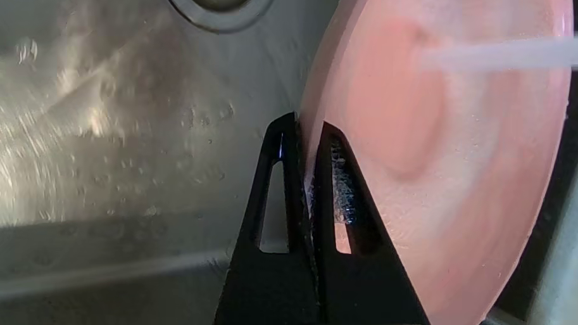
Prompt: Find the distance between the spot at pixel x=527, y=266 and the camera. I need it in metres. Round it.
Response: Approximately 0.37 metres.

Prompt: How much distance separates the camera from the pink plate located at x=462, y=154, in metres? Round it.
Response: Maybe 0.19 metres.

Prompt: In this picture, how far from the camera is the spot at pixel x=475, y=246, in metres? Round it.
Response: Somewhere near 0.20 metres.

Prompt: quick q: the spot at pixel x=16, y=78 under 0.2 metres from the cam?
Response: No.

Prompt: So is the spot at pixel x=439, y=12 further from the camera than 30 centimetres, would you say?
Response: No.

